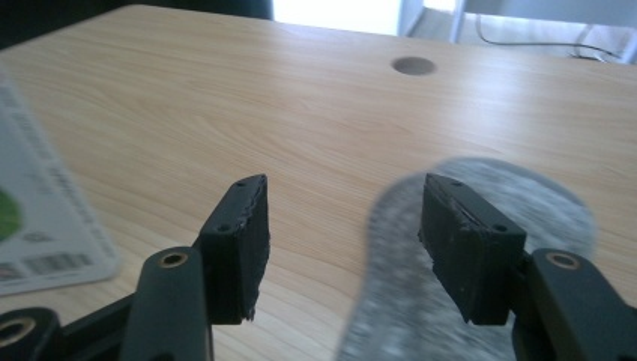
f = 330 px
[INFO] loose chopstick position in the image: Not in frame
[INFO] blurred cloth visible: Yes
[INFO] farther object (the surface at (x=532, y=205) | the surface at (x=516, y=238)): surface at (x=532, y=205)
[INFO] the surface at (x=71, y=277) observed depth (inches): 7.3
